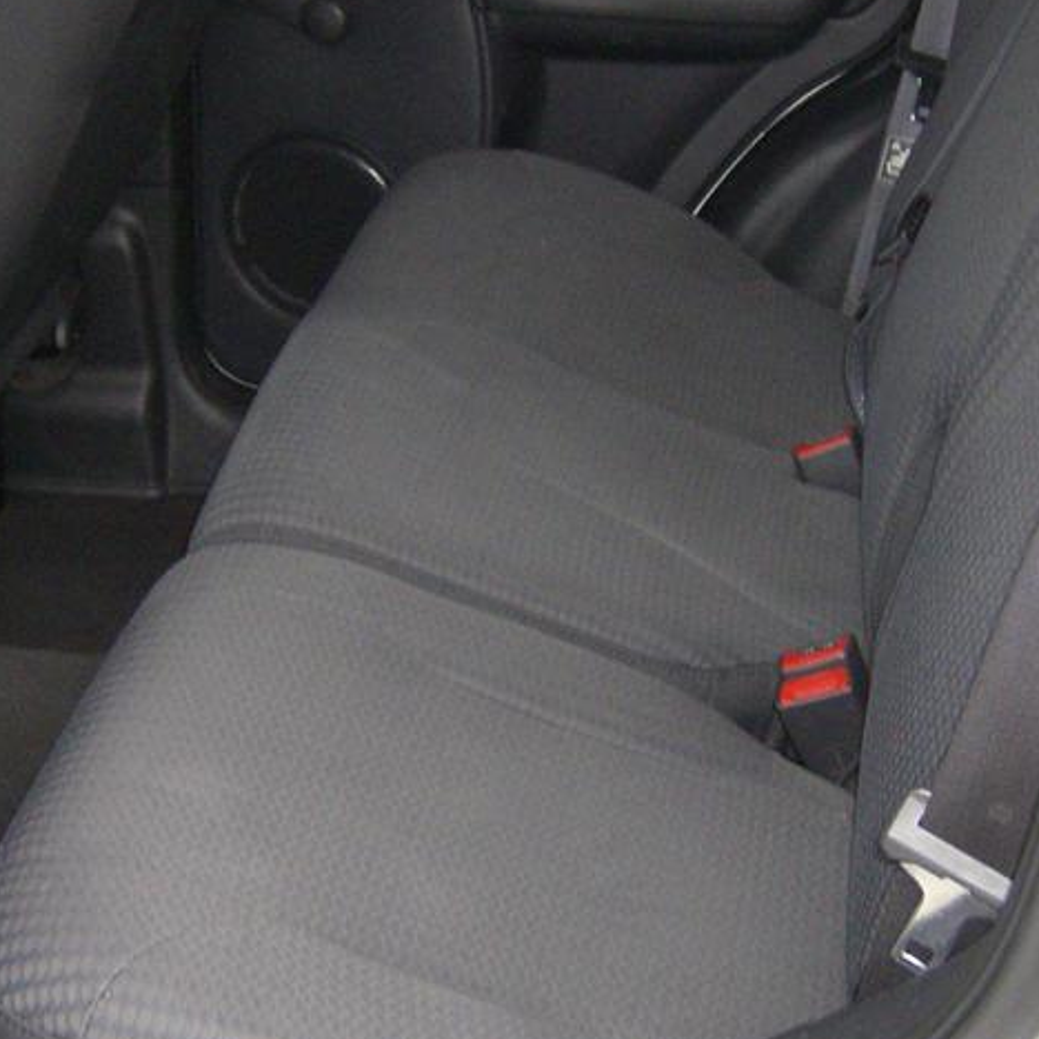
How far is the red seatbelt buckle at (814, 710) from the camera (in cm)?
147.0
